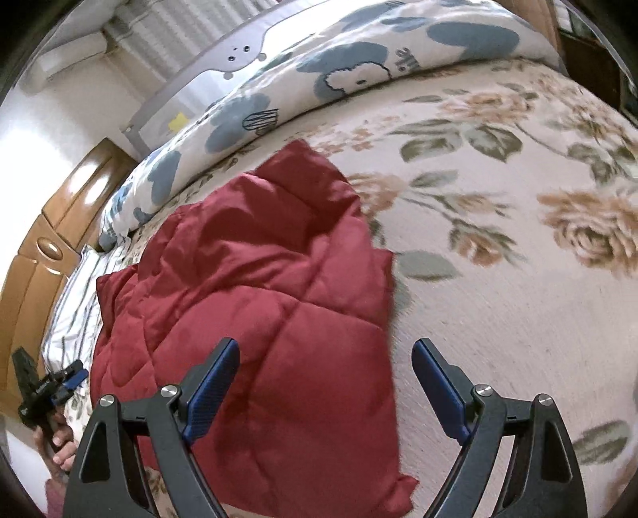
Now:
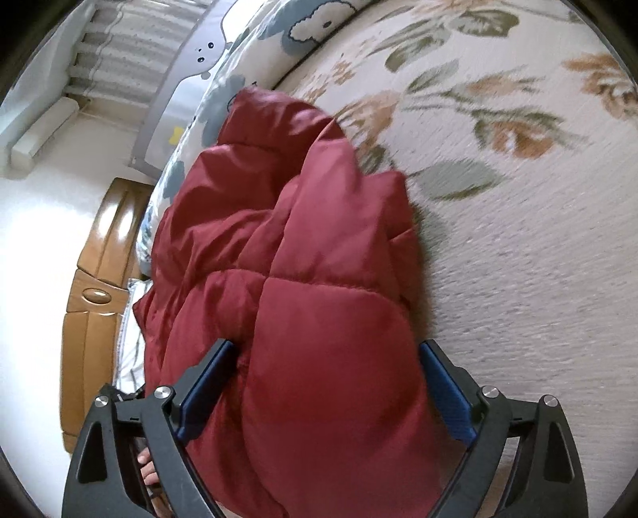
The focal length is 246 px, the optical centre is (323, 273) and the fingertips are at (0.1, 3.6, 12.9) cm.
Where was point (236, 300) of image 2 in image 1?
[266, 313]
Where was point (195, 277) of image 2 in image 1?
[222, 284]
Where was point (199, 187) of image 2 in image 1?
[236, 208]
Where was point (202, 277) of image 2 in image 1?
[229, 286]
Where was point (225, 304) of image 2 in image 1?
[252, 314]
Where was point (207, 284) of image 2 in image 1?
[234, 293]
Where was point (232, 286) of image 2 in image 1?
[263, 301]
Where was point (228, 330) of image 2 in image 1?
[248, 335]
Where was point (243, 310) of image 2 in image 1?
[273, 323]
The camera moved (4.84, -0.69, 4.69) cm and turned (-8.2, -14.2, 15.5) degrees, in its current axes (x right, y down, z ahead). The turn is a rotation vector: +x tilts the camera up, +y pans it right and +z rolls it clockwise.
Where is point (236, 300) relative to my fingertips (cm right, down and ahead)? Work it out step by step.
Same point in image 1: (266, 313)
Lens distortion: small
Without the rotation = (266, 313) rotated by (8.2, 14.2, -15.5) degrees = (335, 282)
Parallax in x = 335 − 236 = 99 px
Pixels from centre = 335 − 323 = 12 px
Depth = (focal length × move right − pixels from centre × move ahead) ÷ parallax = (246 × 4.84 − 12 × 4.69) ÷ 99 = (1190.64 − 56.28) ÷ 99 = 1134.36 ÷ 99 = 11.5 cm
Right of the camera ≈ -4.3 cm
Down from the camera ≈ 1.3 cm
Offset = (right, down, depth) − fingertips = (-4.3, 1.3, 11.5) − (0.1, 3.6, 12.9) = (-4.4, -2.3, -1.4) cm
Would closing now pinch that exact spot? no
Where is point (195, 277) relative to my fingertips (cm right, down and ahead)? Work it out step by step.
Same point in image 1: (222, 284)
Lens distortion: significant, but it mostly cancels in the depth
Without the rotation = (222, 284) rotated by (8.2, 14.2, -15.5) degrees = (289, 266)
Parallax in x = 289 − 195 = 94 px
Pixels from centre = 289 − 323 = -34 px
Depth = (focal length × move right − pixels from centre × move ahead) ÷ parallax = (246 × 4.84 − (-34) × 4.69) ÷ 94 = (1190.64 − (-159.46)) ÷ 94 = 1350.1 ÷ 94 = 14.4 cm
Right of the camera ≈ -8.3 cm
Down from the camera ≈ 0.3 cm
Offset = (right, down, depth) − fingertips = (-8.3, 0.3, 14.4) − (0.1, 3.6, 12.9) = (-8.4, -3.3, 1.5) cm
Would closing now pinch that exact spot? no
